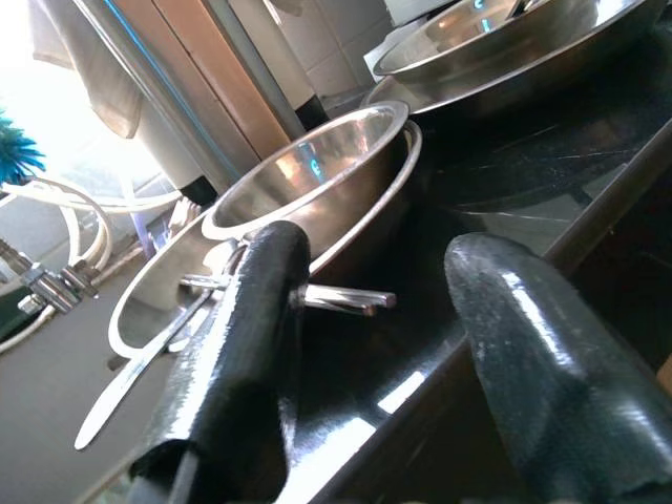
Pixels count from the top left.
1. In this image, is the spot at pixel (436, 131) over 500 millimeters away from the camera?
No.
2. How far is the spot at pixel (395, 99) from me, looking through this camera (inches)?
11.7 inches.
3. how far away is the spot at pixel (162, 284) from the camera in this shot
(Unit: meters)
0.256 meters.
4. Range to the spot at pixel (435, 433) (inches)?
4.9 inches.
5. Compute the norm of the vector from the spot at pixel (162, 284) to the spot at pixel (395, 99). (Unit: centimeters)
19.8 centimeters.
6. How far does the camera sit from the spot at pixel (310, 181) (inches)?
10.5 inches.
